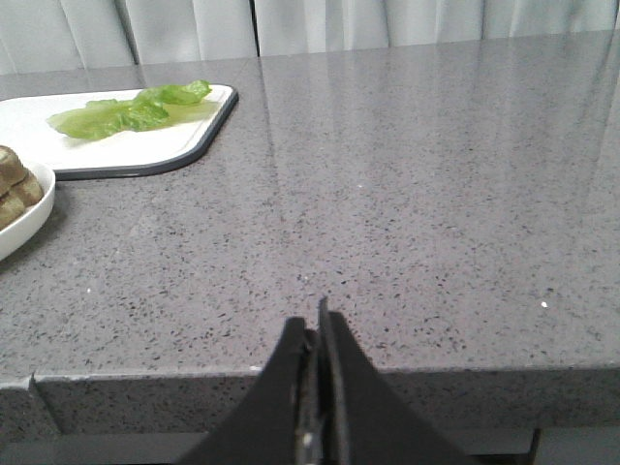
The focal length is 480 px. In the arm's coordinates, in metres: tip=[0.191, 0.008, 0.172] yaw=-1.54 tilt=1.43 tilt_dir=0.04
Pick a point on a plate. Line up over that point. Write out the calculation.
Plate: pixel (14, 236)
Going straight down, the gripper lands: below the image
Gap right in the image ~ -0.183 m
Gap up in the image ~ 0.159 m
Image right, in the arm's axes = (cos(yaw), sin(yaw)) = (cos(-1.54), sin(-1.54)) = (0.031, -1.000)
Image up, in the arm's axes = (-sin(yaw), cos(yaw)) = (1.000, 0.031)
Move = gap right * image right + gap up * image up = -0.183 * (0.031, -1.000) + 0.159 * (1.000, 0.031) = (0.153, 0.188) m
New position = tip + move = (0.191, 0.008) + (0.153, 0.188) = (0.344, 0.196) m
Length of the move = sqrt(0.153**2 + 0.188**2) = 0.242 m
Lined up before moving (within 0.02 m)? 0.242 >= 0.02, so no
